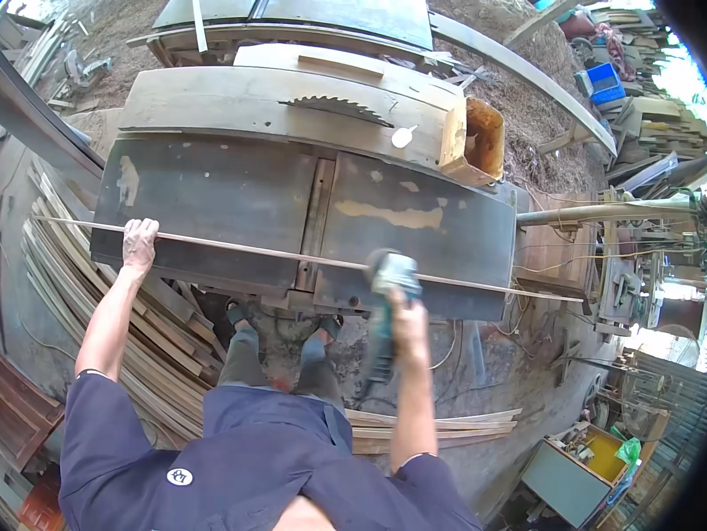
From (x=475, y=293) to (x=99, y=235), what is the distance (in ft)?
3.34

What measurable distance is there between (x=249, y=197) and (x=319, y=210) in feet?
0.54

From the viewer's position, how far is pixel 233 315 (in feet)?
3.93

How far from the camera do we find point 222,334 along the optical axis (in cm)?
123.1

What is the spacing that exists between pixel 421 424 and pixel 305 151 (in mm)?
611

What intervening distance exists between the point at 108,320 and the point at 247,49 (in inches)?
27.35

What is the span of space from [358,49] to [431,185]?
63.2 cm

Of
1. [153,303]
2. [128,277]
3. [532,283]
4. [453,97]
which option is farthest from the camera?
[532,283]

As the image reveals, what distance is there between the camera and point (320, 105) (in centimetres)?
52.8

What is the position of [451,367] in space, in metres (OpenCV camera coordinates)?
(0.639, 0.645, 1.574)

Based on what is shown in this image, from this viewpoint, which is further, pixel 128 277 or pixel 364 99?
pixel 364 99

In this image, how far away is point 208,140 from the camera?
20.81 inches

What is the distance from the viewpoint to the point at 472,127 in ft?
1.98

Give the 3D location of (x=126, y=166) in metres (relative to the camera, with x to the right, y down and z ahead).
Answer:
(-0.566, -0.253, 0.474)

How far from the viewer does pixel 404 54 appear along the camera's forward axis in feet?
2.64

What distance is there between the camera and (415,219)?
662 mm

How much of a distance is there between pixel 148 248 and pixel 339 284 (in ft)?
1.43

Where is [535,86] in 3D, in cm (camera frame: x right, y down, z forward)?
(111.7, -104.2, 107.5)

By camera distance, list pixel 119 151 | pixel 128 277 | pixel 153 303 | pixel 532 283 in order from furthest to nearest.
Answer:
1. pixel 532 283
2. pixel 153 303
3. pixel 119 151
4. pixel 128 277

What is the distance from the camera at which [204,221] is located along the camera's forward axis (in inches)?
21.37

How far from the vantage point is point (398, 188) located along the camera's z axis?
645 millimetres

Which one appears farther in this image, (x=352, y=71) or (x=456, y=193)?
(x=456, y=193)
